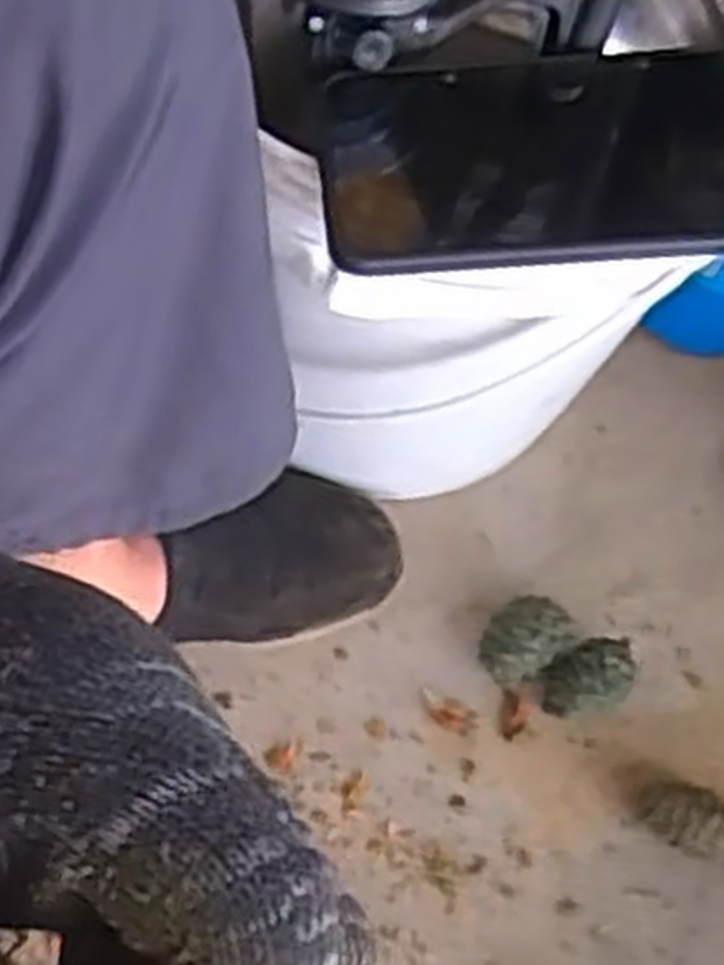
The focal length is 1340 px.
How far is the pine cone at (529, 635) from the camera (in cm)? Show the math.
Edges: (485, 670), (561, 605)
Actual span ≈ 5.5 cm
Span in pixels = √((561 - 485)² + (670 - 605)²) = 100 px
Depth = focal length × actual span / span in pixels = 1340 × 5.5 / 100 = 73.7 cm
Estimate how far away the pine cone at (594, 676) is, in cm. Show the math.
Edges: (537, 678), (636, 677)
Actual span ≈ 5.4 cm
Span in pixels = √((636 - 537)² + (678 - 677)²) = 99 px
Depth = focal length × actual span / span in pixels = 1340 × 5.4 / 99 = 73.1 cm
